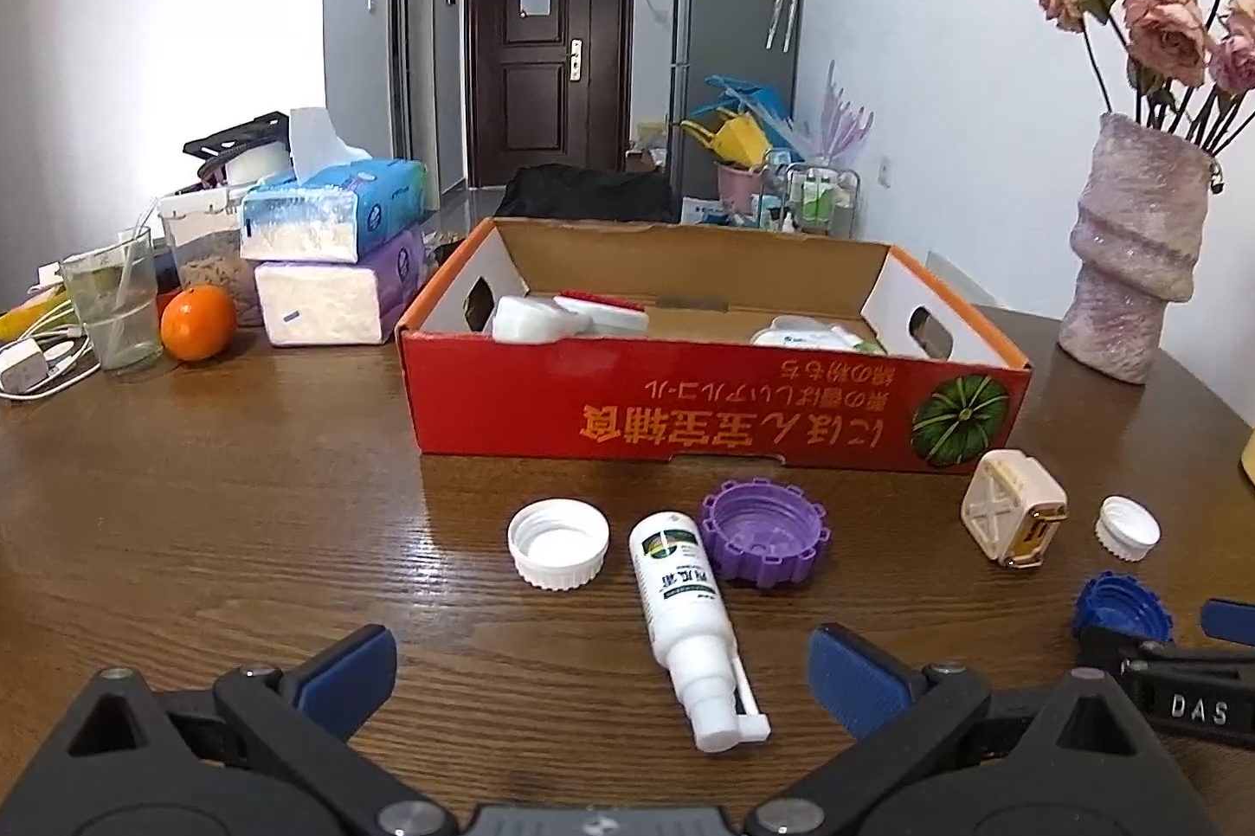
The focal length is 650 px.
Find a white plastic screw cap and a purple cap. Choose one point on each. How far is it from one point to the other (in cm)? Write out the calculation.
White plastic screw cap: at (556, 540), depth ≈ 26.3 cm
Purple cap: at (762, 536), depth ≈ 26.9 cm
Difference in the image plane ≈ 8.7 cm
Depth difference = 26.9 - 26.3 = 0.6 cm
Total distance = √(difference in the image plane² + depth difference²) = √(8.7² + 0.6²) = 8.7 cm
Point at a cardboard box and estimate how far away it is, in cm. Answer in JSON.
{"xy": [691, 388], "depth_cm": 29.8}
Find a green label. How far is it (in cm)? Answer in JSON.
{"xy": [661, 543], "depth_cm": 24.0}
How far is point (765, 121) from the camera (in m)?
2.20
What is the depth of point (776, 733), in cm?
20.2
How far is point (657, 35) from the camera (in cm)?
369.0
